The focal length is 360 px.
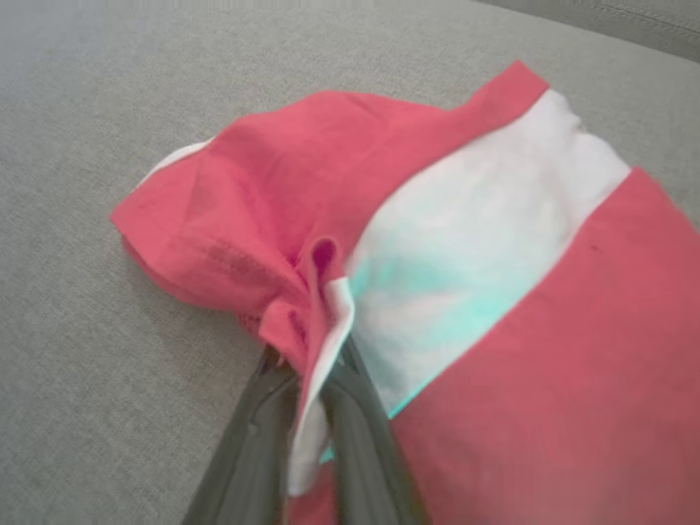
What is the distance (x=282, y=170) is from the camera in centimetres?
12.2

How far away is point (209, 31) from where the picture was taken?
25.9 cm

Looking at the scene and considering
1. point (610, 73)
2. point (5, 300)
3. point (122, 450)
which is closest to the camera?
point (122, 450)

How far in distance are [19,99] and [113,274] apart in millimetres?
175

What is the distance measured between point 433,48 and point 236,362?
23.4 centimetres

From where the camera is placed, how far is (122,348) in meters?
0.135

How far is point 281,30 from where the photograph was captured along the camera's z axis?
0.260 metres

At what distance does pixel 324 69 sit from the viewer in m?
0.230

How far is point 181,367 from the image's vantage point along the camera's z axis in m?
0.131

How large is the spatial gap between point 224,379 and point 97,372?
5.5 cm

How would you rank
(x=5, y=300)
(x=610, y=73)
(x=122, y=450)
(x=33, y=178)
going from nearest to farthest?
1. (x=122, y=450)
2. (x=5, y=300)
3. (x=33, y=178)
4. (x=610, y=73)

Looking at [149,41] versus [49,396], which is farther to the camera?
[149,41]

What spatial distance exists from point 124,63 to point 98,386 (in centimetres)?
22.1

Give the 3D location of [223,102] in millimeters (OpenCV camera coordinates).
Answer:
(-74, -94, 210)

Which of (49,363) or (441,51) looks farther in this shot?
(441,51)

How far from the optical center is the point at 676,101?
23.1 centimetres

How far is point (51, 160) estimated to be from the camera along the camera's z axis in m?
0.186

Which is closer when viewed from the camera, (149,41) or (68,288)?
(68,288)

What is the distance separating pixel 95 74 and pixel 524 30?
298 mm

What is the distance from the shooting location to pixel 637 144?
200 mm

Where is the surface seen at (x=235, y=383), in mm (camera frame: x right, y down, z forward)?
(-43, 46, 128)

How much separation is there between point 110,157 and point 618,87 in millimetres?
296

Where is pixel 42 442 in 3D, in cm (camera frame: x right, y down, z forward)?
(-12.0, 7.0, 11.9)
